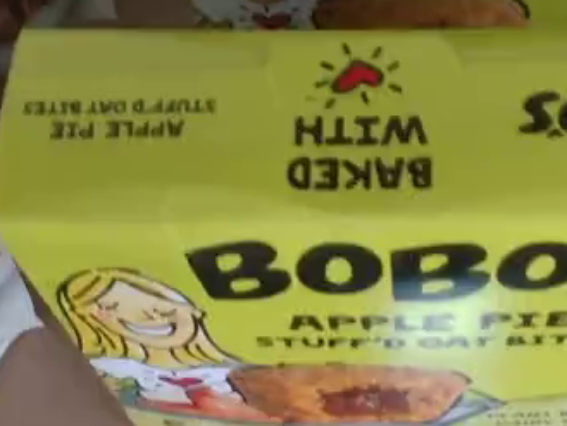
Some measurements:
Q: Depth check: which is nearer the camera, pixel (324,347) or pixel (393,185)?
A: pixel (393,185)
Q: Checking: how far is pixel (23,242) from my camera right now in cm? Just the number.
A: 22.1
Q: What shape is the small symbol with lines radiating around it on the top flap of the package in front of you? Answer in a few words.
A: A heart
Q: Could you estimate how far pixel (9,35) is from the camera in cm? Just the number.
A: 39.1
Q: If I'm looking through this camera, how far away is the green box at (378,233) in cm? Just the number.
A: 20.9
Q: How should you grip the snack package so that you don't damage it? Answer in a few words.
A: Gently by its sides, without crushing it
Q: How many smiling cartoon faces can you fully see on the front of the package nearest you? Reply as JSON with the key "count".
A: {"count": 1}
